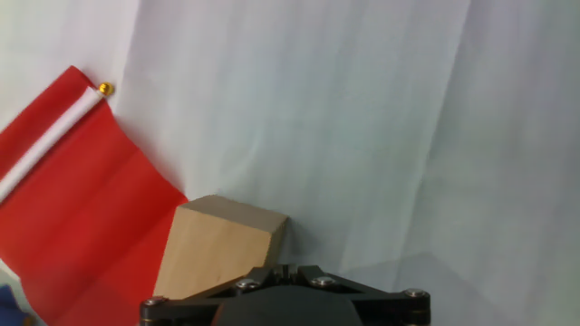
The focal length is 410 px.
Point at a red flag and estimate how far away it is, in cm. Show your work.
Pixel: (82, 208)
Opposite edges: (11, 269), (147, 159)
Size in pixels = √((147 − 11)² + (269 − 159)²) = 175 px
Actual size ≈ 13.3 cm
Distance = focal length × actual size / size in pixels = 410 × 13.3 / 175 = 31.2 cm
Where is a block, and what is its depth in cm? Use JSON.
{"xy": [217, 248], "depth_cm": 21.3}
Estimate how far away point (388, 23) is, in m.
0.275
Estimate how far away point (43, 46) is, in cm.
30.0
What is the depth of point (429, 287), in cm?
27.7
